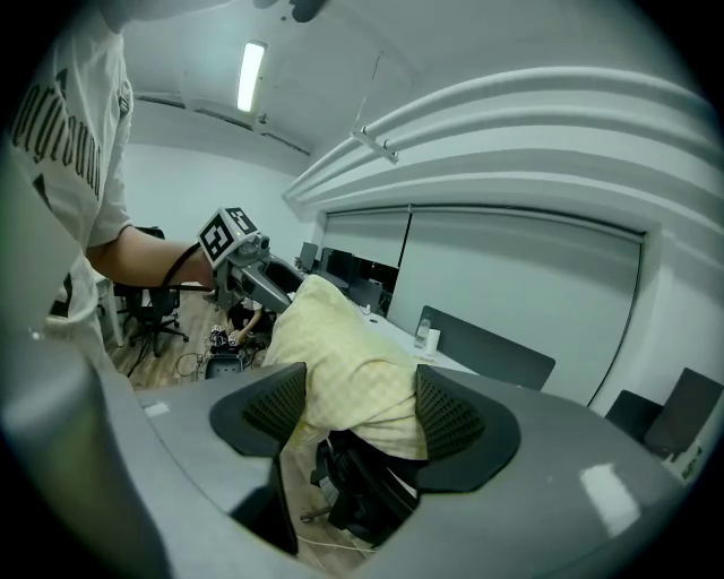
Calculate the distance from the point at (362, 184) to the point at (455, 308). Use m.
Answer:
1.53
Let me check the distance from the point at (415, 196) to the point at (264, 170). Use m.
Answer:
3.01
Is the point at (362, 184) or is the point at (264, 170) the farther one from the camera?
Answer:
point at (264, 170)
Which lies at the greater depth: the point at (320, 199) or the point at (415, 196)?
Answer:
point at (320, 199)
How far back from the lens is the point at (246, 205) in m?
Answer:
2.56
What is the distance between the point at (246, 205) and the point at (458, 233), measured point to point in m?
Answer:
3.35
Find the depth of the point at (455, 308). Use m.
Answer:
1.16
Say the depth of the point at (458, 233). Use m.
Answer:
1.16
